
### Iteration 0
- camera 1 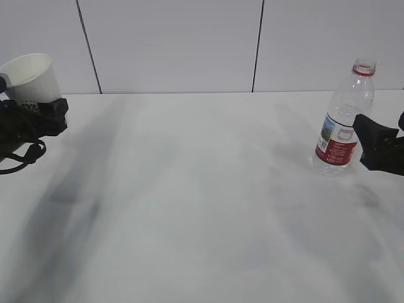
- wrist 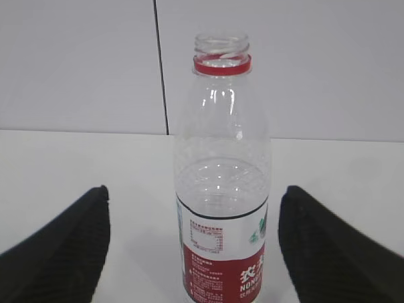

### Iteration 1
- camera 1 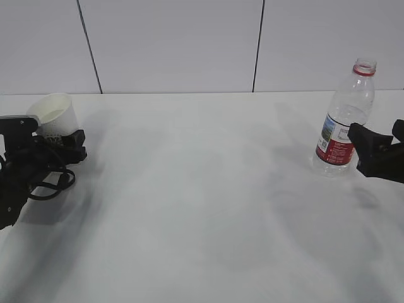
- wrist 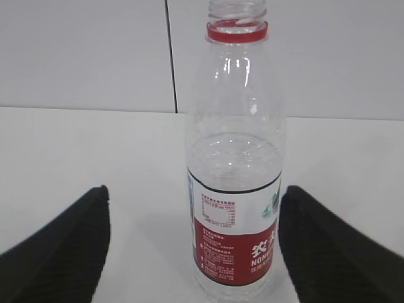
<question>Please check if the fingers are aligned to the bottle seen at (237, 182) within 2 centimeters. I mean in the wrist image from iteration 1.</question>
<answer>no</answer>
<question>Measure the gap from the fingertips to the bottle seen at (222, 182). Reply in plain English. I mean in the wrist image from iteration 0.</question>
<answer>7.2 centimeters in a straight line.</answer>
